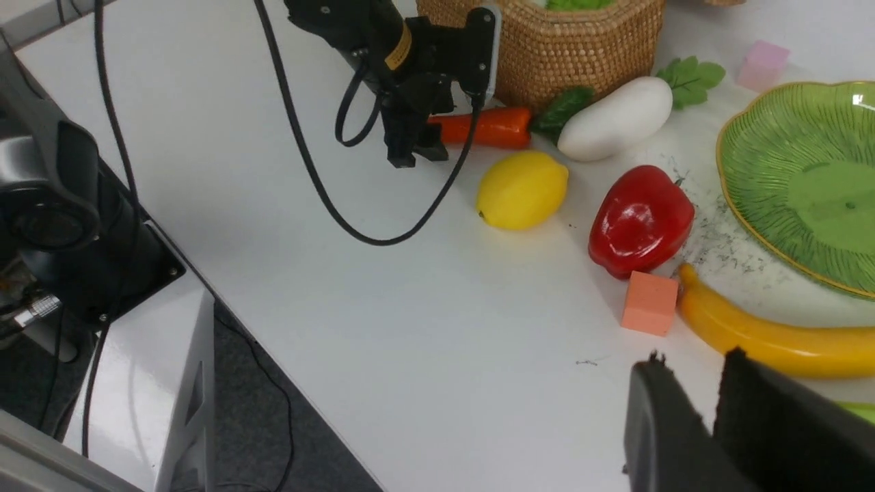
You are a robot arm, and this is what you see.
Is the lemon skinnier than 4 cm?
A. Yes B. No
B
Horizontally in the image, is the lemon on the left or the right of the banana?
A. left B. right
A
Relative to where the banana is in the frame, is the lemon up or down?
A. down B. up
B
